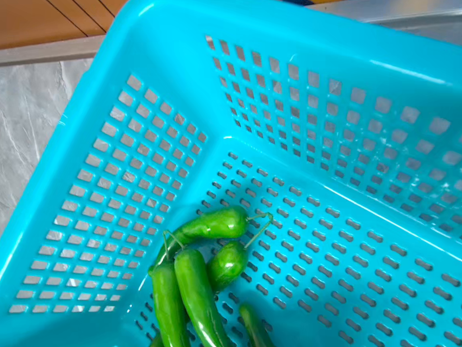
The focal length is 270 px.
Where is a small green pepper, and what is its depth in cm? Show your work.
Pixel: (197, 294)
Opposite edges: (187, 311), (214, 302)
Span in pixels = sqrt((214 - 187)^2 + (311 - 302)^2) = 28 px
True span ≈ 1.9 cm
Distance = focal length * true span / span in pixels = 270 * 1.9 / 28 = 18.3 cm
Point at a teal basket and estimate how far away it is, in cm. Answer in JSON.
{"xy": [425, 158], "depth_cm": 11.8}
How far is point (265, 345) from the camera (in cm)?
17.9
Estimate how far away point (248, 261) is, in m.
0.210
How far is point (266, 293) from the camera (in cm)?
20.3
